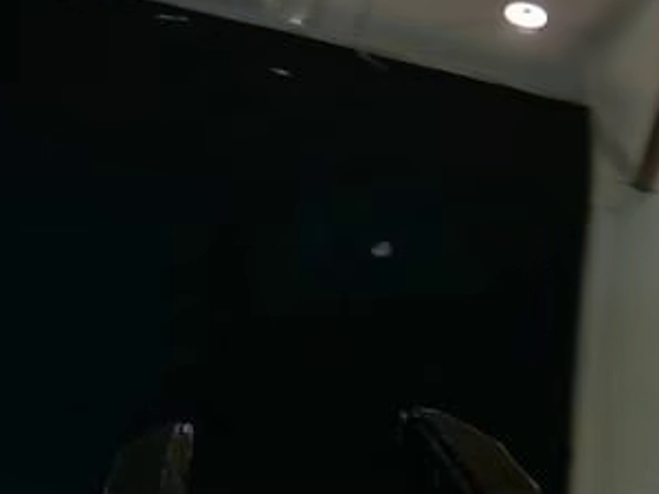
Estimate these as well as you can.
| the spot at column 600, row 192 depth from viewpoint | 1.147 metres |
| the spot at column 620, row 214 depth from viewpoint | 1.128 metres |
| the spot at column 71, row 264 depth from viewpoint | 0.931 metres |
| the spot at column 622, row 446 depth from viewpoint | 0.908 metres |
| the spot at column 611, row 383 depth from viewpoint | 0.956 metres |
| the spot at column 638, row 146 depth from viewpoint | 1.220 metres |
